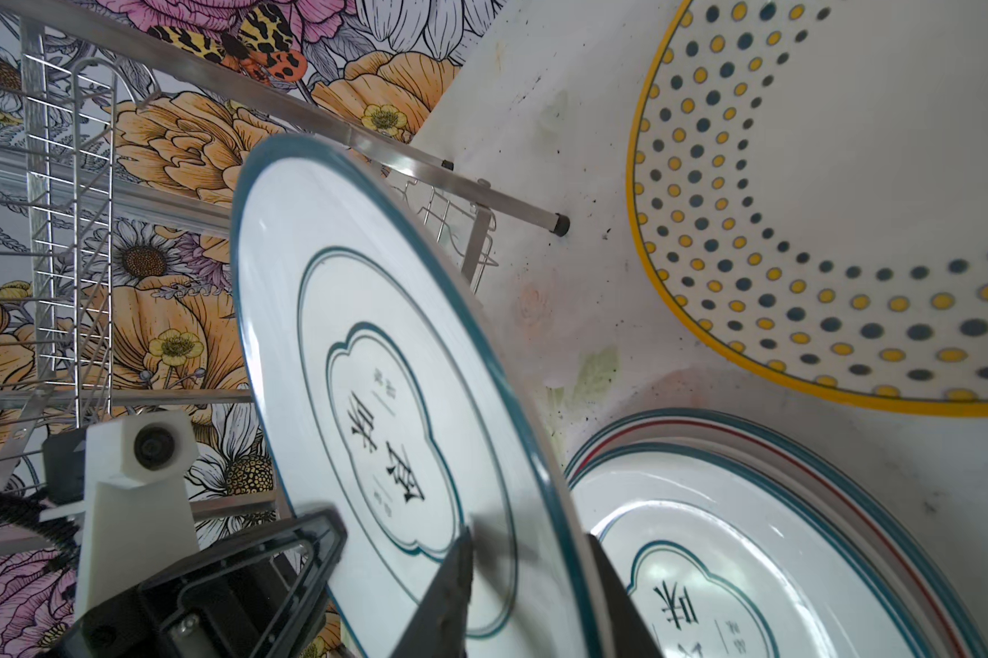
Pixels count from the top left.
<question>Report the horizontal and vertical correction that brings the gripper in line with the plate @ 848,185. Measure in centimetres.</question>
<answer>13.8cm to the right and 7.0cm up.</answer>
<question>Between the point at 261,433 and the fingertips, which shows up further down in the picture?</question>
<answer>The fingertips.</answer>
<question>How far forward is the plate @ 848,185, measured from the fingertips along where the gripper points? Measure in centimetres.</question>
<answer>11.1cm.</answer>
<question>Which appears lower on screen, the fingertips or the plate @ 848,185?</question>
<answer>The fingertips.</answer>
